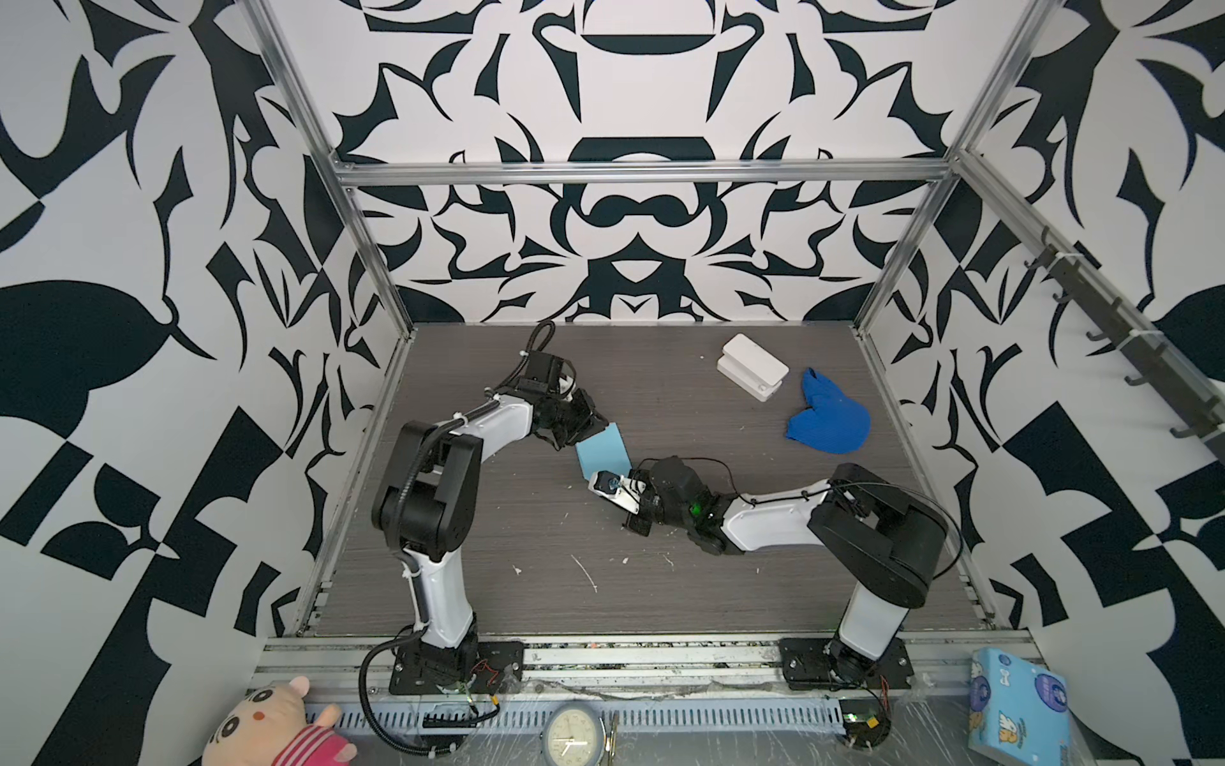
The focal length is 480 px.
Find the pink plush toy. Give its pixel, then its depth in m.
(275, 724), 0.645 m
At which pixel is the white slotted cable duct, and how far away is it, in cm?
(452, 716), 74.2 cm
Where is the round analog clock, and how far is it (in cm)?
(571, 734), 66.3 cm
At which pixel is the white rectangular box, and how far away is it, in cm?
(753, 369), 107.1 cm
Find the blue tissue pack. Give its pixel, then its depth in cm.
(1019, 710), 67.5 cm
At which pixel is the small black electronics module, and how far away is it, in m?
(866, 722), 0.717 m
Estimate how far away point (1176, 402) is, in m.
0.561
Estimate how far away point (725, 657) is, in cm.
76.6
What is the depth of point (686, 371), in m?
1.156
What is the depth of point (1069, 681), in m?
0.703
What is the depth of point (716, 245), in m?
1.123
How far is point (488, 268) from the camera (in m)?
1.158
